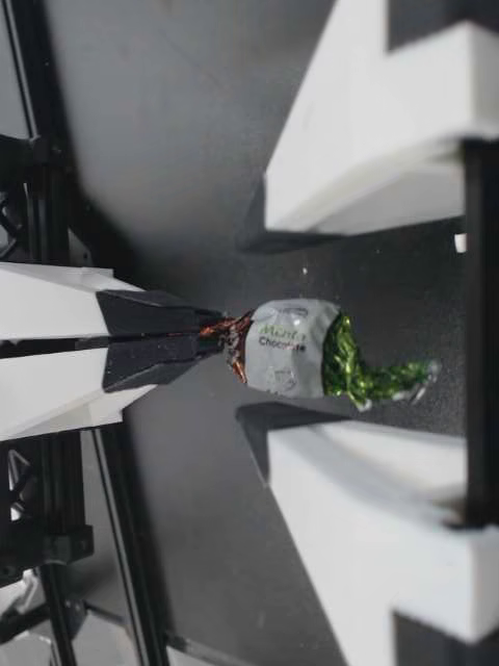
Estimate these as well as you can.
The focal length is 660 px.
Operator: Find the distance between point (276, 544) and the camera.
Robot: 48.7 centimetres
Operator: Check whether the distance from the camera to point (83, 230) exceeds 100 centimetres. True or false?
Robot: false
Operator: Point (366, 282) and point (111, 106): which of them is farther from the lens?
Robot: point (111, 106)
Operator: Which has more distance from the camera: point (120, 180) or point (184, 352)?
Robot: point (120, 180)
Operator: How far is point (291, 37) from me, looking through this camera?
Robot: 39.5 centimetres
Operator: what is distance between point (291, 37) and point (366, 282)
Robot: 15.3 centimetres
